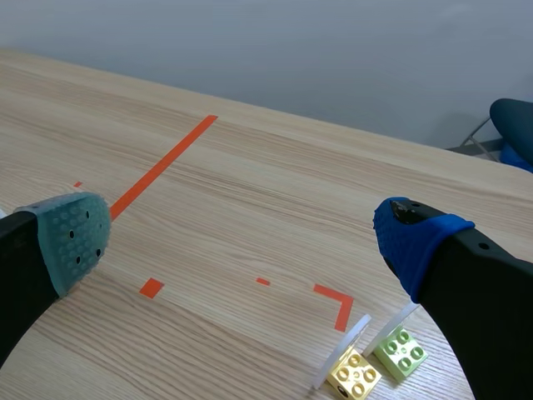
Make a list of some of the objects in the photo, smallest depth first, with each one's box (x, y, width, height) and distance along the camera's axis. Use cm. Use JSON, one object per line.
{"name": "yellow toy block", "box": [326, 347, 55, 53], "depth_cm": 26.8}
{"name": "green toy block", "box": [374, 326, 54, 56], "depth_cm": 28.7}
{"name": "dark chair", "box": [460, 98, 73, 74], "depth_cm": 117.9}

